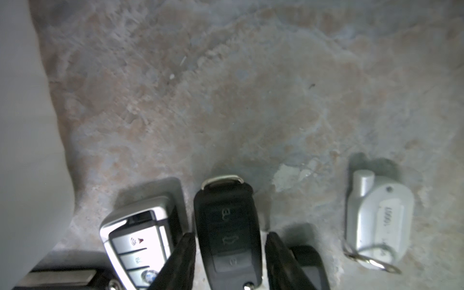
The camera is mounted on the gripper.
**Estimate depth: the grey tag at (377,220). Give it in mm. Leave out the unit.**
86

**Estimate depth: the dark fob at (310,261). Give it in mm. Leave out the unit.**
93

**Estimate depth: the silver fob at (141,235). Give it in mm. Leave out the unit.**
87

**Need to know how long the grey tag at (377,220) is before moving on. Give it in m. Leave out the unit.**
0.052

